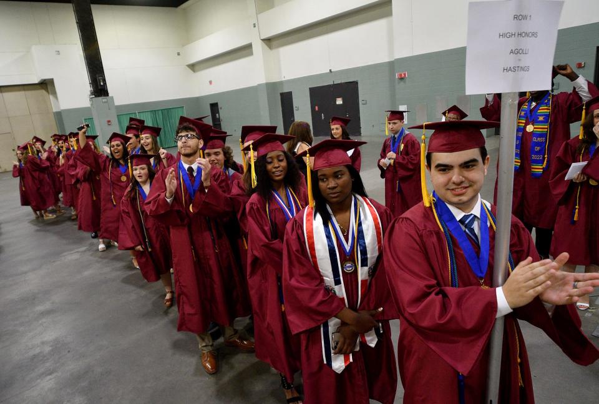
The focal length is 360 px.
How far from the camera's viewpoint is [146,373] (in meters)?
2.97

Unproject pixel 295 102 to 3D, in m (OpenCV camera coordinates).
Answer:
(-0.19, -4.57, 16.39)

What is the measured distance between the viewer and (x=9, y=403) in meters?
2.83

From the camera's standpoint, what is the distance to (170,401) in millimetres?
2627

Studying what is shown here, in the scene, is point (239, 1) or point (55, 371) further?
point (239, 1)

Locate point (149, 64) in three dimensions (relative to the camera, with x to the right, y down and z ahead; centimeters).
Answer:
(-831, -760, 1972)

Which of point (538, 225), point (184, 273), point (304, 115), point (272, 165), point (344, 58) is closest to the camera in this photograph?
point (272, 165)

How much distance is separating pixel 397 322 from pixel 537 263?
8.18 ft

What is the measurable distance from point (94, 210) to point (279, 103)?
12.2 metres

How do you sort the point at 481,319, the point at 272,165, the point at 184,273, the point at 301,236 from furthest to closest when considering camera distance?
the point at 184,273
the point at 272,165
the point at 301,236
the point at 481,319

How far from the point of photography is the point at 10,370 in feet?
10.7

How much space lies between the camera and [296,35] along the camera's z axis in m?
15.2

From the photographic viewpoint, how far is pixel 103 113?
1038 centimetres

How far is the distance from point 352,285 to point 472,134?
3.18 ft

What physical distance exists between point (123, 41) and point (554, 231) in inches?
835

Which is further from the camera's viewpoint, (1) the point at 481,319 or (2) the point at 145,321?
(2) the point at 145,321

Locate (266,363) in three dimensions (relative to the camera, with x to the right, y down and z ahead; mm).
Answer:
(-276, 1338, 2947)

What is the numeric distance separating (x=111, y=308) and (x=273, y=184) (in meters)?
3.00

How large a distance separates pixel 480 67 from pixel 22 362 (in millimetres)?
4349

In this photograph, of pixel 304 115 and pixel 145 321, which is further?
pixel 304 115

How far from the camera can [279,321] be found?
231 cm

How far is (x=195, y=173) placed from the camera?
9.22 feet

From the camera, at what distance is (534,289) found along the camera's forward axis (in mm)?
1054
